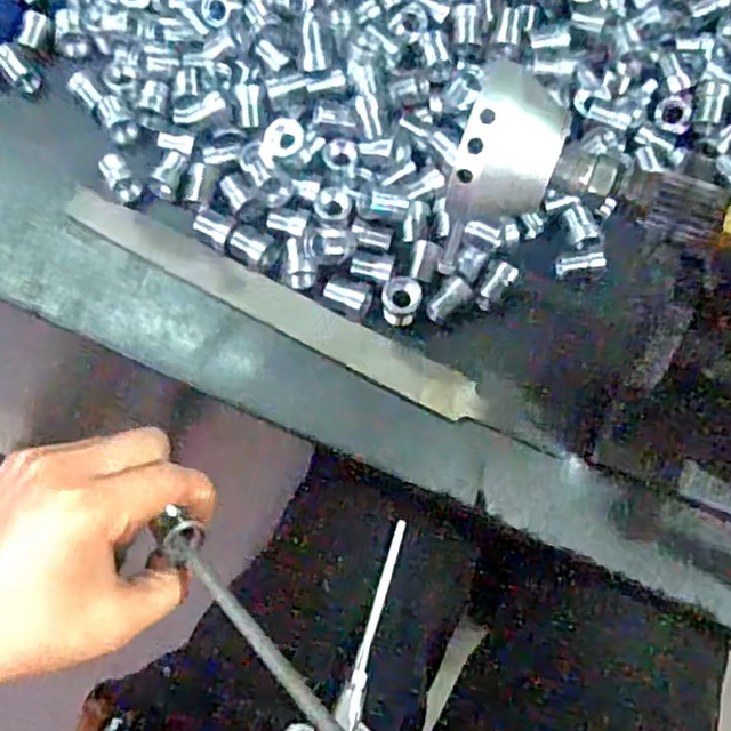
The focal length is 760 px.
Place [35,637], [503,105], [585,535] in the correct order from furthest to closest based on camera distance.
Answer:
1. [585,535]
2. [35,637]
3. [503,105]

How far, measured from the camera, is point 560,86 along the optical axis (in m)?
0.432

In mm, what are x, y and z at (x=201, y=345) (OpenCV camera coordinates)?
(-89, -11, 411)

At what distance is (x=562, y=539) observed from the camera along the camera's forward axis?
0.382 metres

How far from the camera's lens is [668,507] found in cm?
38.4

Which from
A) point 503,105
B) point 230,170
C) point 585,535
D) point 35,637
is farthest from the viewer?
point 230,170

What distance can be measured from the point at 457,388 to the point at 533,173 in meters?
0.163

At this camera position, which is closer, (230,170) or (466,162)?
(466,162)

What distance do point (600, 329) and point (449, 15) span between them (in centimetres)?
20.4

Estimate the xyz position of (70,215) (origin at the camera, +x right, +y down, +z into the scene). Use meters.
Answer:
(-0.168, -0.086, 0.432)

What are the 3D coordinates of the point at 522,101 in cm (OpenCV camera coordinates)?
(5.0, -8.4, 24.0)

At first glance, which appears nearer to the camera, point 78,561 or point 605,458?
point 78,561

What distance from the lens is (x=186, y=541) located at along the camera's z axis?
31.7 cm

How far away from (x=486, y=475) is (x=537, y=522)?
1.40 inches

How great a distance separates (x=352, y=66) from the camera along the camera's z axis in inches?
16.85

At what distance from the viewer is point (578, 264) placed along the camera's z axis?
40.9cm

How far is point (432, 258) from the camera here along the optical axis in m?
0.408

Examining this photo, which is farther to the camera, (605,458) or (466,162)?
(605,458)

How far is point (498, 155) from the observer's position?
241 millimetres

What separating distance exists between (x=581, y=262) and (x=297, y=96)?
0.611 ft

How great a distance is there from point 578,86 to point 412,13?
0.348 feet

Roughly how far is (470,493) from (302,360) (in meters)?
0.112

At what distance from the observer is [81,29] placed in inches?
18.30
